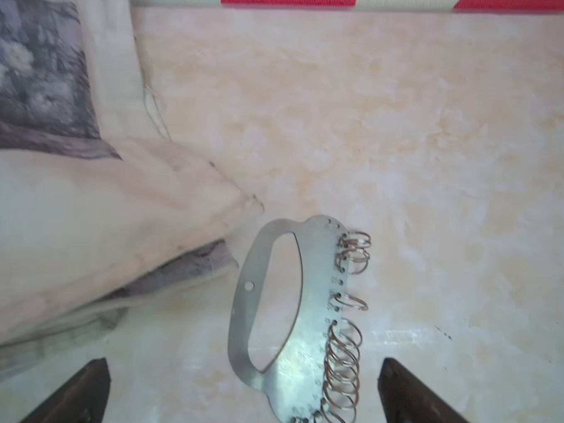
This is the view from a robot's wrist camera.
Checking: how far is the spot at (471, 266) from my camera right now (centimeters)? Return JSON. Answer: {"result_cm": 27.1}
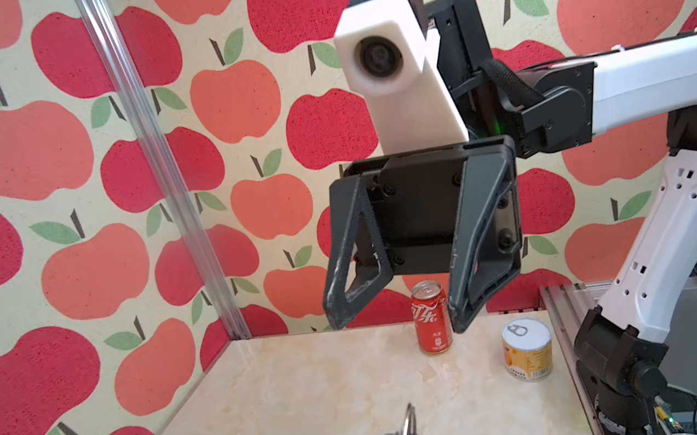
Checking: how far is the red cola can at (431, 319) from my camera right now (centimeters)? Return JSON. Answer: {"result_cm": 62.7}
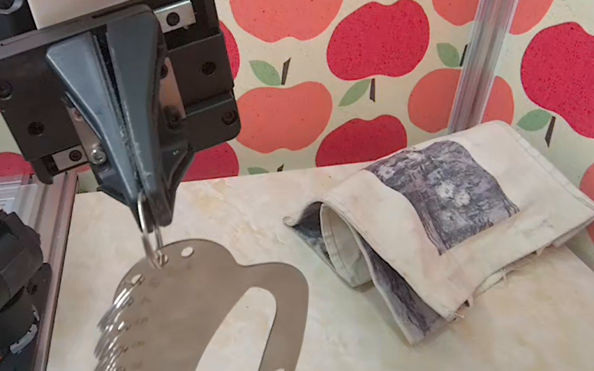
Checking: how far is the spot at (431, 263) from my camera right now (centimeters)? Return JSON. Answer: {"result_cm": 58.8}
